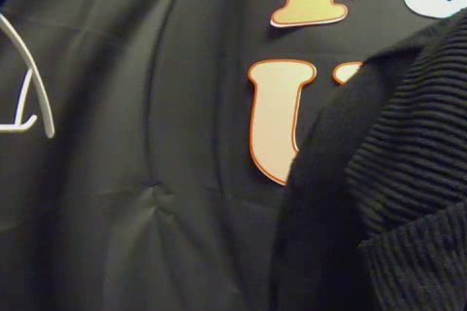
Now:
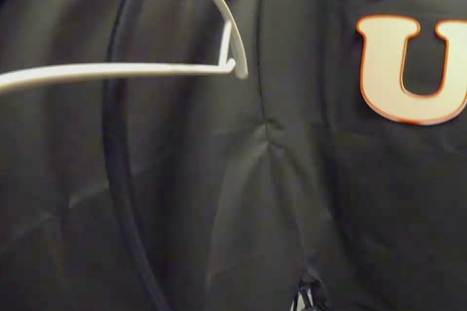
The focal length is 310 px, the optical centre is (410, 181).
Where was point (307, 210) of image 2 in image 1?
[203, 284]
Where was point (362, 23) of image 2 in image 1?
[254, 69]
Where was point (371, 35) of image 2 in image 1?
[262, 83]
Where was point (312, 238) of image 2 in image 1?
out of view
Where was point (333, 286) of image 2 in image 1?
out of view
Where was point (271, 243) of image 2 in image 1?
out of view
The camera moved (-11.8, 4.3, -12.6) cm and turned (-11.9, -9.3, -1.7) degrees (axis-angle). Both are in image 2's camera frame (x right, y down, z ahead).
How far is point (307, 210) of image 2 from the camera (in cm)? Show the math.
Same point in image 1: (203, 284)
Lens distortion: too large to triangulate
Depth ≈ 86.1 cm
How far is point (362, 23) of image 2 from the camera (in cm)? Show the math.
Same point in image 1: (254, 69)
Lens distortion: too large to triangulate
Depth ≈ 68.1 cm
